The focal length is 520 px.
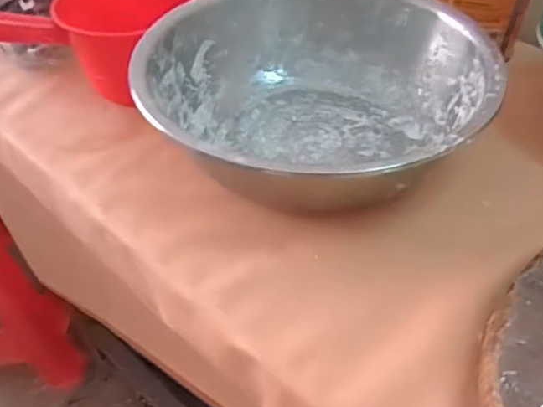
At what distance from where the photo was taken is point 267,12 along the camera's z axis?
63.7 cm

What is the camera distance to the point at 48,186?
22.68 inches

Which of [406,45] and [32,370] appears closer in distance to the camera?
[406,45]

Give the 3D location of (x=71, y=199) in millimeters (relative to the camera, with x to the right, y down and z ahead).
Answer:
(-202, -3, 543)

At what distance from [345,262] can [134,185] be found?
0.229 metres

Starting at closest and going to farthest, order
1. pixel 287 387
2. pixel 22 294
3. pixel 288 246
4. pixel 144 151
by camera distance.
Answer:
1. pixel 287 387
2. pixel 288 246
3. pixel 144 151
4. pixel 22 294

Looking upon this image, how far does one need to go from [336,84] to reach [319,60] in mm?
35

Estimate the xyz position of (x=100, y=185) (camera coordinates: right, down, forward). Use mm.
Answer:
(-170, -17, 536)

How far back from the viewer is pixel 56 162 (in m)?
0.562

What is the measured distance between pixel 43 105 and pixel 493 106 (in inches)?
19.95

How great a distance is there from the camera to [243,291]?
0.433 m

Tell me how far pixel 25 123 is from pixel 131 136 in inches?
5.10

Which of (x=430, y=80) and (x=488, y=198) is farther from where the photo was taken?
(x=430, y=80)

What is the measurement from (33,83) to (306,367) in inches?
20.74

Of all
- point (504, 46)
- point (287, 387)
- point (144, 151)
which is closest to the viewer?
point (287, 387)

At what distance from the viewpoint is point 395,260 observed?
1.505 ft

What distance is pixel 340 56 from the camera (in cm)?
65.7

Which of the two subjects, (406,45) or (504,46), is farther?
(504,46)

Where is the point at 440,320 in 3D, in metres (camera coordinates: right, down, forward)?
(0.130, 0.090, 0.389)

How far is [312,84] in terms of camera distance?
26.29 inches

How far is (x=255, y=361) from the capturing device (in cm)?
39.7

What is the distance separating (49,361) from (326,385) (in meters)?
0.964

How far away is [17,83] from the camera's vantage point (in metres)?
0.695
